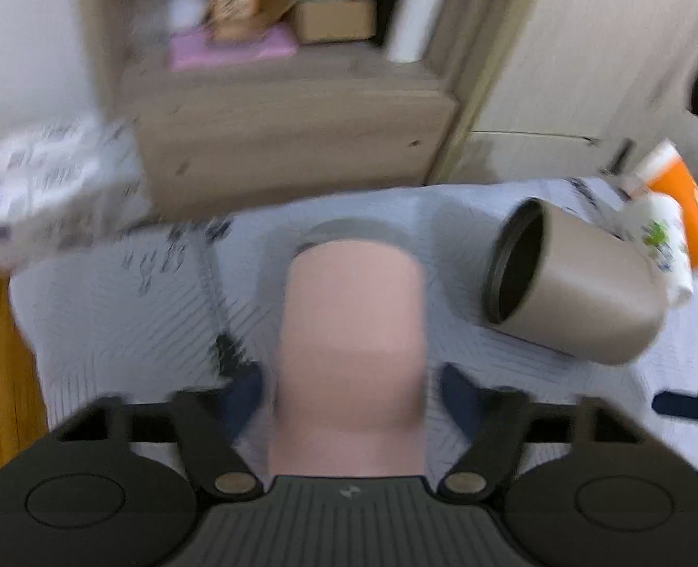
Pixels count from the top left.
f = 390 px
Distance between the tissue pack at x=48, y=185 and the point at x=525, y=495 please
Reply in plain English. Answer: The vector from the tissue pack at x=48, y=185 to the point at x=525, y=495 has a length of 64.6 cm.
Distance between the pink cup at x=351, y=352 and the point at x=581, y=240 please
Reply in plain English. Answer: The vector from the pink cup at x=351, y=352 to the point at x=581, y=240 has a length of 11.9 cm.
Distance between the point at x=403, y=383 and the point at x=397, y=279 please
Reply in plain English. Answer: The vector from the point at x=403, y=383 to the point at x=397, y=279 has a length of 3.8 cm.
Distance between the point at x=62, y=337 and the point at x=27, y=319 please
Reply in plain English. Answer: The vector from the point at x=62, y=337 to the point at x=27, y=319 has a length of 3.0 cm.
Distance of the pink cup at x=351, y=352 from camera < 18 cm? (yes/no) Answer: yes
